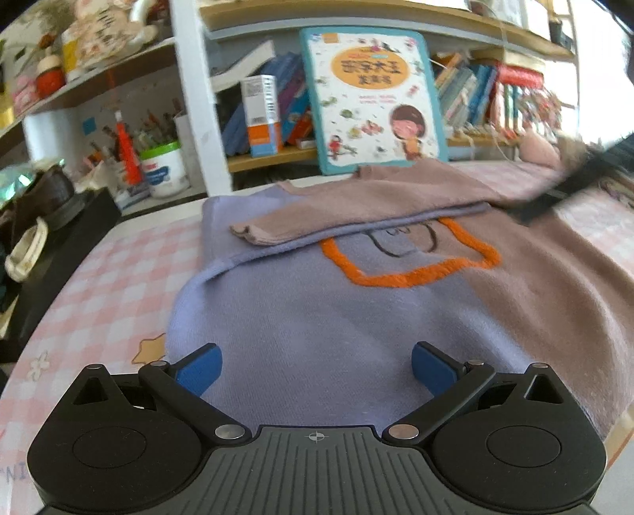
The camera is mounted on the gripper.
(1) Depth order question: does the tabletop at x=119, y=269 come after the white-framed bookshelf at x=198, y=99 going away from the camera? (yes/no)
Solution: no
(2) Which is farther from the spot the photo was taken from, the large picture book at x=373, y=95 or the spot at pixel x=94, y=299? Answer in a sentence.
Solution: The large picture book at x=373, y=95 lies farther out.
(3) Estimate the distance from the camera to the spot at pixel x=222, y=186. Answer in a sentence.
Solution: That's 46.3 centimetres.
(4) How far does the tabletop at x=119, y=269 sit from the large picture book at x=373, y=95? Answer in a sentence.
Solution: I get 47.3 centimetres.
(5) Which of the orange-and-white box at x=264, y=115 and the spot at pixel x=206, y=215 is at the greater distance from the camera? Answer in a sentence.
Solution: I'd go with the orange-and-white box at x=264, y=115.
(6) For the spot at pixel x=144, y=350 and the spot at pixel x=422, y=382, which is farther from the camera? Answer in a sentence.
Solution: I think the spot at pixel x=144, y=350.
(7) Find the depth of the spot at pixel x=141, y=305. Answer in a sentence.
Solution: Its depth is about 23.0 centimetres.
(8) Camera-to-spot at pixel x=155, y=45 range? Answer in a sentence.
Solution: That's 34.3 centimetres.
